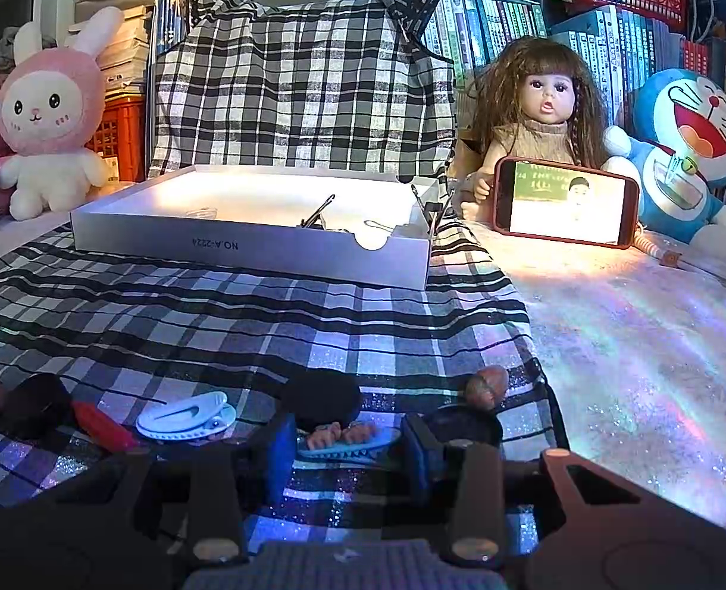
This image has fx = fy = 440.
Looking at the walnut at (485, 385) and the spot at pixel (8, 279), the one further back is the spot at pixel (8, 279).
From the look of it, the doll at (542, 110) is 439 millimetres from the camera.
Measured from the camera, the light blue toothed clip at (343, 449) is 148 millimetres away.
Of the white clip at (186, 416) and the lit phone at (566, 201), the one nearer the lens is the white clip.
Relative to the camera, the white shallow box at (246, 240) sits at a depth of 304 millimetres.
